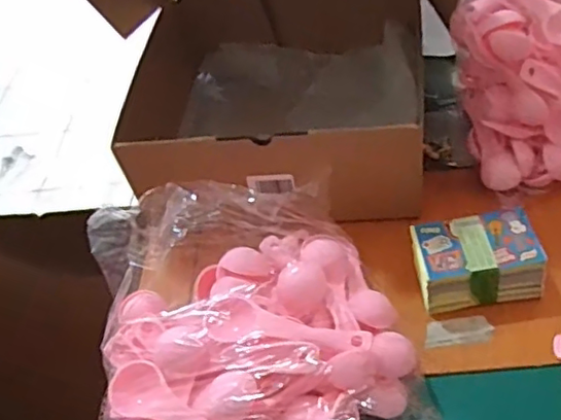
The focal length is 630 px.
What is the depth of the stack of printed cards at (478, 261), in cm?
50.6
